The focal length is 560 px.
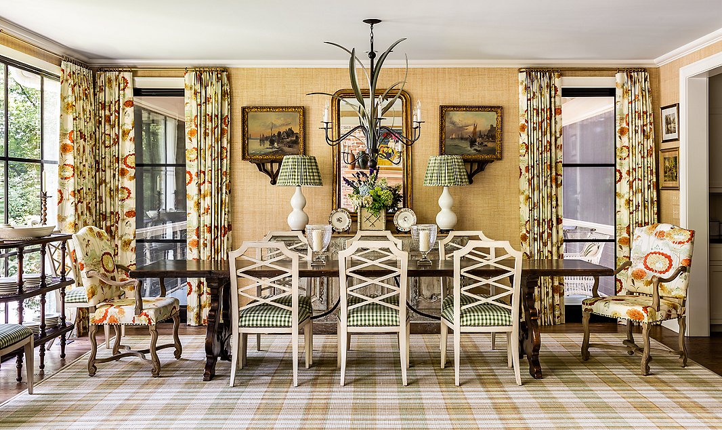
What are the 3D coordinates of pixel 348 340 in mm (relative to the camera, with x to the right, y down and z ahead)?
(-104, 1044, 4676)

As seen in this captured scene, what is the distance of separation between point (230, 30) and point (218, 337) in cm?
249

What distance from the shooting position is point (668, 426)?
10.6ft

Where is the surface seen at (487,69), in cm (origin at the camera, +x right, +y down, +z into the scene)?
(132, -151, 586)

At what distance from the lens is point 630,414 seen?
3.41m

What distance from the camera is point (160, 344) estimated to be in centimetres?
500

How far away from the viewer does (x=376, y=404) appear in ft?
11.7

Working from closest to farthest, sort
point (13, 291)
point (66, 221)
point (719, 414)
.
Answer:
point (719, 414), point (13, 291), point (66, 221)

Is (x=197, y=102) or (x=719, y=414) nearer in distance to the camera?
(x=719, y=414)

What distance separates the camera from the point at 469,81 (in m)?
5.86

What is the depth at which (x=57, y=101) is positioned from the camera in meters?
5.35

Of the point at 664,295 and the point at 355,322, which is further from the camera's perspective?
the point at 664,295

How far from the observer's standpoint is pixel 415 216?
5688mm

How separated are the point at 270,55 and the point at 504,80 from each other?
7.93ft

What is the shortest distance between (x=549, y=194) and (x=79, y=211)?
184 inches

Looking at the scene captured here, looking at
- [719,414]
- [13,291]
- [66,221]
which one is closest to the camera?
[719,414]

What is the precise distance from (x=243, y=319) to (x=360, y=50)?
9.34 ft

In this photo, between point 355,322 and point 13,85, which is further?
point 13,85

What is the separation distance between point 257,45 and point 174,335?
8.78 ft

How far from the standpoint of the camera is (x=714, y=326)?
18.5 feet

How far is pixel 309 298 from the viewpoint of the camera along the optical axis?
4.47 metres

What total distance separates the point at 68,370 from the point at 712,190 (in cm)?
603

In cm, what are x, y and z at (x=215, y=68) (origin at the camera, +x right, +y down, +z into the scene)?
(-150, -151, 578)
